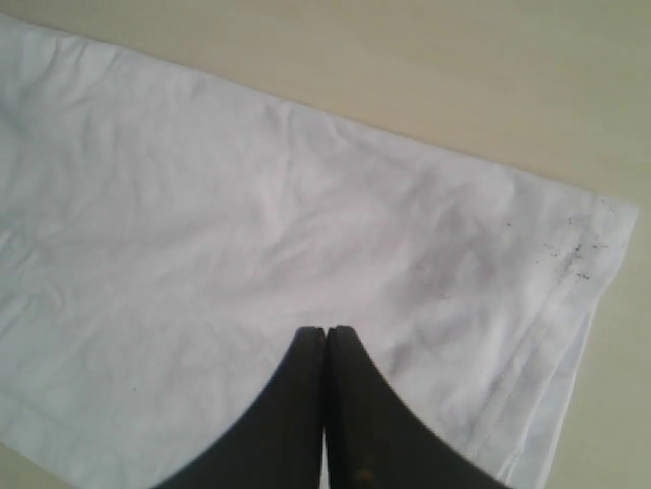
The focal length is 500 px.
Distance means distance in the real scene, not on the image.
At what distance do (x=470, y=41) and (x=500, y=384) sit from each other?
180 mm

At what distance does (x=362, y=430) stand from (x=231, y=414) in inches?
8.33

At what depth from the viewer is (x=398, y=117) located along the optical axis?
0.274 meters

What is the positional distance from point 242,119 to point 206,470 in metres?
0.241

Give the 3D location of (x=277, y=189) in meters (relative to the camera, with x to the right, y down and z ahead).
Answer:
(-0.026, -0.020, 0.277)

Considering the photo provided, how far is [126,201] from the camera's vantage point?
0.950 feet

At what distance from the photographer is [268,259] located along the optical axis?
273mm

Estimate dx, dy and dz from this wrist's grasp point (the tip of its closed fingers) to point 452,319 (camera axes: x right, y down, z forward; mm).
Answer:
(66, 16, 135)

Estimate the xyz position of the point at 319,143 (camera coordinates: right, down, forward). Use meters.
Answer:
(-0.002, -0.045, 0.277)

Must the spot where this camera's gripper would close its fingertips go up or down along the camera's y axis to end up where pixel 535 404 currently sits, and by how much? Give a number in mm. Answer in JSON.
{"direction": "down", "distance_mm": 55}

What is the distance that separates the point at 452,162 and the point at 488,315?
0.081m

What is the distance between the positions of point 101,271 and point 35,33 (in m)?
0.156

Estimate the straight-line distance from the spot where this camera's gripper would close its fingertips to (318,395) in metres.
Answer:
0.033

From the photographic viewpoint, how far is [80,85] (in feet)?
0.993

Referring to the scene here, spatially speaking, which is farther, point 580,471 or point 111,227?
point 111,227

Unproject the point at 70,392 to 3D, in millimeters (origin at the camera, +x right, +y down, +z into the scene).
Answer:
(-141, 93, 281)

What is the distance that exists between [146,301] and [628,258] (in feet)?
0.827

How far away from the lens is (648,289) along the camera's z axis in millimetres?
247

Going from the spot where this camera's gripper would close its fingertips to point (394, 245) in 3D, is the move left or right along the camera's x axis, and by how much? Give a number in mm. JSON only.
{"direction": "right", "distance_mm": 38}

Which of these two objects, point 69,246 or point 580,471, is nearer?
point 580,471

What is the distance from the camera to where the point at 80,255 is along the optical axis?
0.290 metres

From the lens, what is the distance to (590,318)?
24.7 centimetres

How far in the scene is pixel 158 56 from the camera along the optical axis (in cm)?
29.9

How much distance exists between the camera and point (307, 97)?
0.926 ft
